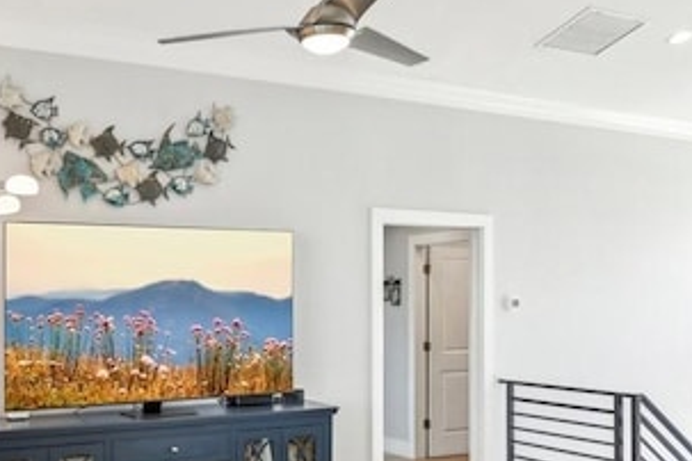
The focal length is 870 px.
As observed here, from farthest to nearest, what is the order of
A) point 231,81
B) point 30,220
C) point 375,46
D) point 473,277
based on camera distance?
point 473,277 > point 231,81 > point 30,220 > point 375,46

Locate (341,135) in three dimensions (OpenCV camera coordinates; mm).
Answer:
(-46, -605, 5793)

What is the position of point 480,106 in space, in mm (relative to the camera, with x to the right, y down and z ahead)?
(929, -866, 6490)

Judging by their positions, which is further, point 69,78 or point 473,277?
point 473,277

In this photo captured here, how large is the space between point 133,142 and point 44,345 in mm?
1264

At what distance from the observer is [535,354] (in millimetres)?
6685

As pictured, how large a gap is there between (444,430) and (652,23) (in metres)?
4.21

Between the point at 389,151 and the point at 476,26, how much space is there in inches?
38.3

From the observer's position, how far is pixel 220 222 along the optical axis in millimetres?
5187

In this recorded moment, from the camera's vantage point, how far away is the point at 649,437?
7325 millimetres

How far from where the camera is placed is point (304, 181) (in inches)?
220

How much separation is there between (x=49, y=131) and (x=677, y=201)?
5.27 m

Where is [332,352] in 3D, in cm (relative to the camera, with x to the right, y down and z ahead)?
(-9, 79, 560)

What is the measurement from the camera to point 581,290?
23.0 ft

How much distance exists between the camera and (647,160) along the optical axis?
7.48 metres

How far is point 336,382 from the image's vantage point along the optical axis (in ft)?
18.4

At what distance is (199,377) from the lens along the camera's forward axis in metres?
4.90

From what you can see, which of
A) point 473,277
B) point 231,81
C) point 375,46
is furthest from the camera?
point 473,277

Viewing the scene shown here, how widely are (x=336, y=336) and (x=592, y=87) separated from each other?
2.70m

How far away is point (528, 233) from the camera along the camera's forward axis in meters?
6.72

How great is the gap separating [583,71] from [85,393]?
13.3 feet

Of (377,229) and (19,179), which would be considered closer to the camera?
(19,179)

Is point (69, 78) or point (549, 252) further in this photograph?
point (549, 252)
